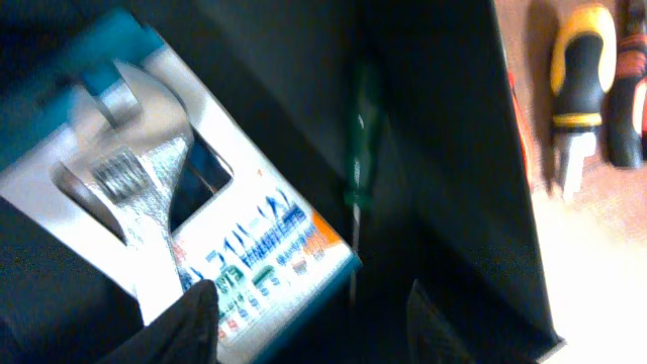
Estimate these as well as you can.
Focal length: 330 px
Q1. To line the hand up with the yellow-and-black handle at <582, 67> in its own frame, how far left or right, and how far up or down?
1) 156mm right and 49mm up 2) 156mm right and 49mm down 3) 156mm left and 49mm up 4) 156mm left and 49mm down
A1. 1) 156mm right and 49mm up

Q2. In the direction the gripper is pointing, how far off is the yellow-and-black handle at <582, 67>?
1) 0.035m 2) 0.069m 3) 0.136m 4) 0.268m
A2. 3) 0.136m

